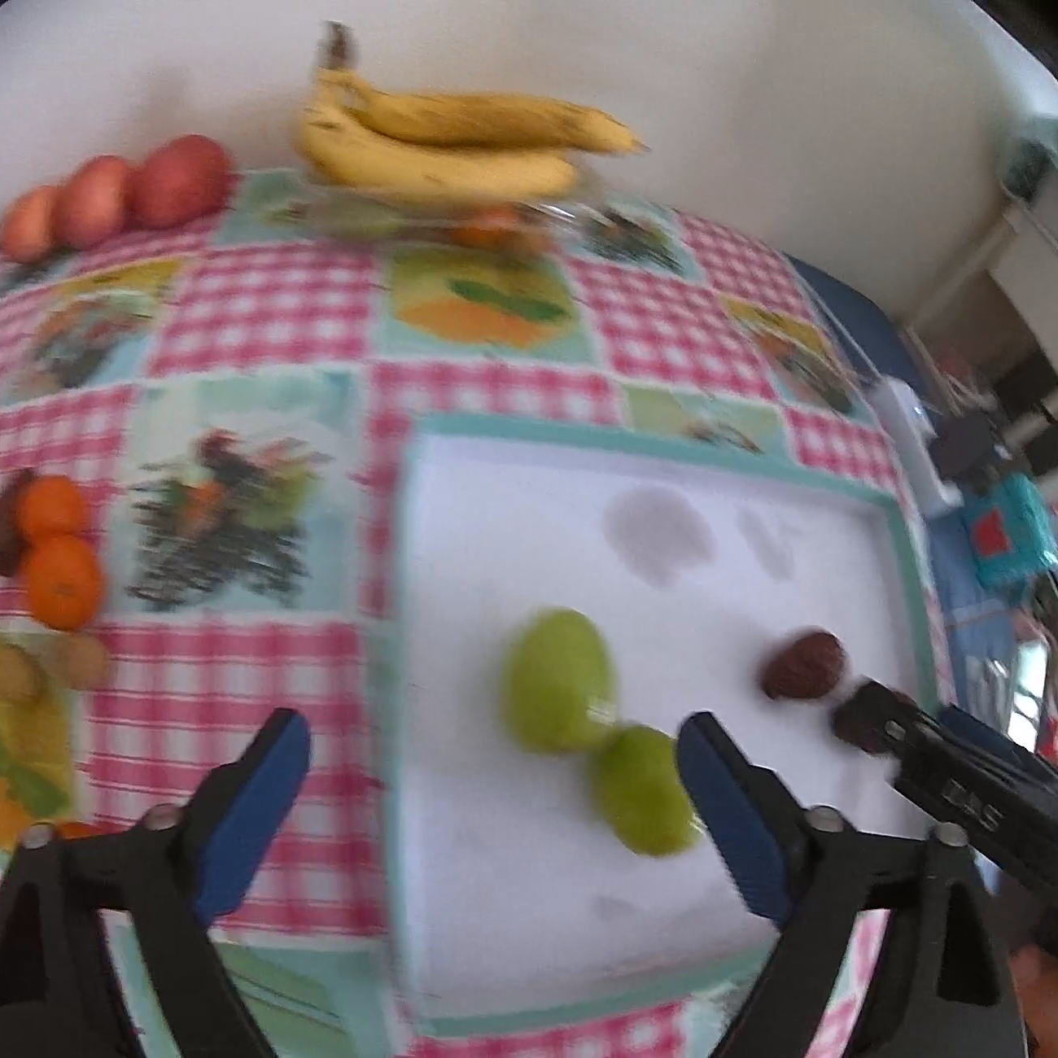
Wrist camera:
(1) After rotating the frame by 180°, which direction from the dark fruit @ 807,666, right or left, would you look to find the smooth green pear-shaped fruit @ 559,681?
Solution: right
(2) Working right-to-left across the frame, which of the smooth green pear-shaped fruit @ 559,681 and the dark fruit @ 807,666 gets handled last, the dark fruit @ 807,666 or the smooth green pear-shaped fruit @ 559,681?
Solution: the smooth green pear-shaped fruit
